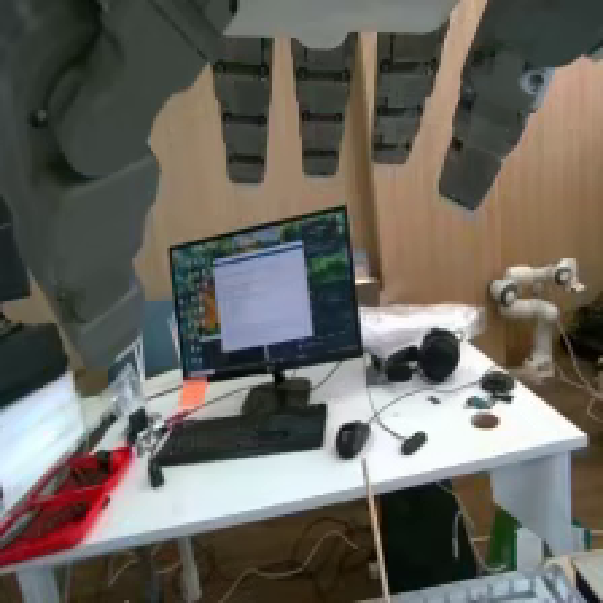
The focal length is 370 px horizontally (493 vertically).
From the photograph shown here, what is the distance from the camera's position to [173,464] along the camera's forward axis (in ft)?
3.02

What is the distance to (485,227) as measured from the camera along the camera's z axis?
2562 mm

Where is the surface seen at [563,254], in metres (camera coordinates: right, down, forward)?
(1.878, -0.252, 2.657)

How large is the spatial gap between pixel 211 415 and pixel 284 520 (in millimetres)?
925

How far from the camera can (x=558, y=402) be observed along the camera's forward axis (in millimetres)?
2300

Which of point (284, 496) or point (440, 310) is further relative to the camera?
point (440, 310)

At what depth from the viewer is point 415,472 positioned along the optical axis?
729 millimetres

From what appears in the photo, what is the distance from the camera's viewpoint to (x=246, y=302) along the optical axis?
1.08 meters

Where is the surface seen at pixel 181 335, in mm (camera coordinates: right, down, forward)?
(-377, 80, 1124)

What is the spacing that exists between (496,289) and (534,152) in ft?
2.64

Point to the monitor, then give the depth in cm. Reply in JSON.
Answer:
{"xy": [267, 300], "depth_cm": 107.4}

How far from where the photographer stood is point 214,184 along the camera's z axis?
266.8 cm

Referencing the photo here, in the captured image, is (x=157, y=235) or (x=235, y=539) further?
(x=157, y=235)

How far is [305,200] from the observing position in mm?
2704

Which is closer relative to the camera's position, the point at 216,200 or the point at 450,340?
the point at 450,340

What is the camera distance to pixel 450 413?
880 millimetres

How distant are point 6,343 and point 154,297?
167.9cm

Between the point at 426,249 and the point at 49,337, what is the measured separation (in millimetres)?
2176
